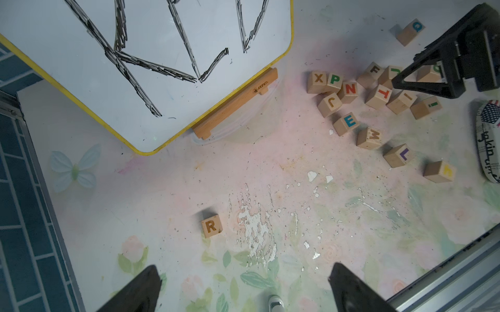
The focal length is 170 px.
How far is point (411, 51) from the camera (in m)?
0.408
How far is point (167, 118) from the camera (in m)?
0.284
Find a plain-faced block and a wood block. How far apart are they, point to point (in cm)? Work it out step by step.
Plain-faced block: pixel (400, 155), depth ≈ 33.6 cm
Wood block: pixel (440, 172), depth ≈ 33.2 cm
Difference in the image plane ≈ 7.9 cm
Depth difference = 33.6 - 33.2 = 0.4 cm
Straight-line distance = sqrt(difference in the image plane^2 + depth difference^2) = sqrt(7.9^2 + 0.4^2) = 7.9 cm
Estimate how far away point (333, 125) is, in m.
0.370
